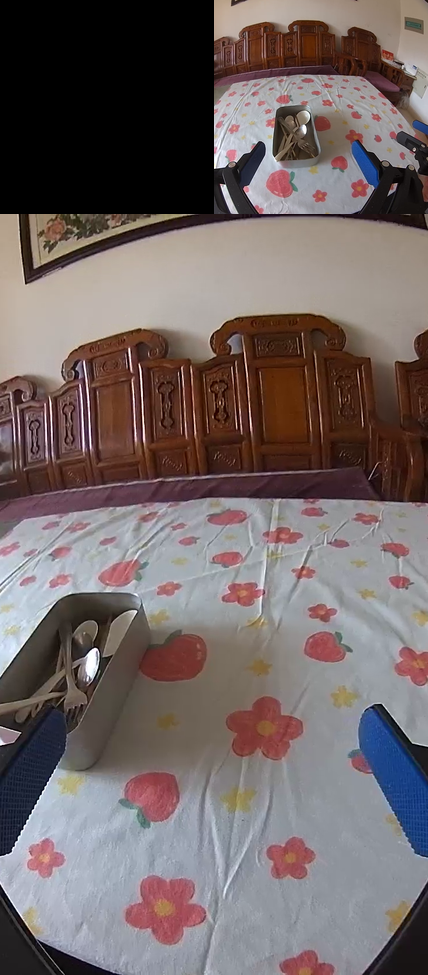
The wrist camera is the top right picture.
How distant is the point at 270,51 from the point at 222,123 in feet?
3.754

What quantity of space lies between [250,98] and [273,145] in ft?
1.231

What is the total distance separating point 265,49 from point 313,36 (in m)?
0.638

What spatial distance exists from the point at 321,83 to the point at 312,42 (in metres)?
0.873

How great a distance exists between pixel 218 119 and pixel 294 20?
138.5cm

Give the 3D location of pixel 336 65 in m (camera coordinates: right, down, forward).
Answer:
(0.204, -0.543, 1.327)

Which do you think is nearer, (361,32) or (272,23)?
(272,23)

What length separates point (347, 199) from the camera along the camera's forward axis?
190 mm

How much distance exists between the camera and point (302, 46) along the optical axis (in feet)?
3.912

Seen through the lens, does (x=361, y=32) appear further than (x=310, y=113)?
Yes

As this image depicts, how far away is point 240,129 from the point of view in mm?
318

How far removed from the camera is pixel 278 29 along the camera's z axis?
105.5 centimetres

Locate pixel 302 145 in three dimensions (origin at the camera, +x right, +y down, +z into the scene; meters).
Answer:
(-0.050, 0.110, 0.291)

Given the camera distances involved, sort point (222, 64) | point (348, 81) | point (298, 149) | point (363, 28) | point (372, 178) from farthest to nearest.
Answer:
point (363, 28) → point (222, 64) → point (348, 81) → point (298, 149) → point (372, 178)

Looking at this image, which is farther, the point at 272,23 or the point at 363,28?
the point at 363,28

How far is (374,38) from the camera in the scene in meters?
1.287

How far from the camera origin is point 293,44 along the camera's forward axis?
116.0 centimetres

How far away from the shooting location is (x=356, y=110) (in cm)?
47.9

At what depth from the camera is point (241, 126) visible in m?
0.330

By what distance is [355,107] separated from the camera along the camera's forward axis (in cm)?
50.2

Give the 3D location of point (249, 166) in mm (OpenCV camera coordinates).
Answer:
(-58, 49, 64)

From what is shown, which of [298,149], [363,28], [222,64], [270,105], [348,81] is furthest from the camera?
[363,28]

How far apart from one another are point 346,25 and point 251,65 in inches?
55.89
